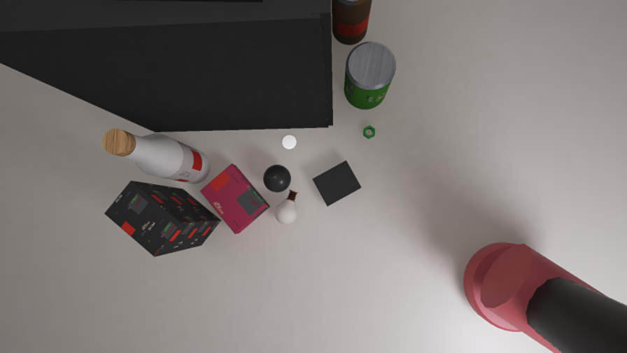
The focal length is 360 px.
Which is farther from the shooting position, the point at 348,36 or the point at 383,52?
the point at 348,36

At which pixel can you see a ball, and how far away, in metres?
(277, 178), 0.582 metres

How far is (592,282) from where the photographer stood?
58.1cm

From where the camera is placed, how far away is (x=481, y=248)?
1.942 ft

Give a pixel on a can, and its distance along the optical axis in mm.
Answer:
[369,74], 525 mm

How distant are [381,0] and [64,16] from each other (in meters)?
0.520

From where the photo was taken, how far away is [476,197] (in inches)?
23.82

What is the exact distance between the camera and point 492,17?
634mm

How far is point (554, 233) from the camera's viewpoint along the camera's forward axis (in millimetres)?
592

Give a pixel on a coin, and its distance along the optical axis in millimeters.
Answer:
[289,142], 632 millimeters

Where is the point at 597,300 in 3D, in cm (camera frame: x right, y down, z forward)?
(28.3, 12.4, 35.9)

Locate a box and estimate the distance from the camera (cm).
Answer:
(161, 218), 46.5 cm

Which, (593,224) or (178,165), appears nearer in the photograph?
(178,165)

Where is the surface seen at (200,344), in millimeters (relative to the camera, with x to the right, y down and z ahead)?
(-191, 283, 608)

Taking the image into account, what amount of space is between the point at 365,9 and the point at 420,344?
0.535 meters

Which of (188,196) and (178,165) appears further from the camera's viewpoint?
(188,196)

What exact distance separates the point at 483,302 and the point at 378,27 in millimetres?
480

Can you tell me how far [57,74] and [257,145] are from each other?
0.314m

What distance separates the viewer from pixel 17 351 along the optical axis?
625mm

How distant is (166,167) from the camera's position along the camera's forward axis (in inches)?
19.40

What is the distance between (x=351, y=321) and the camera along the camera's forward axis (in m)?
0.597
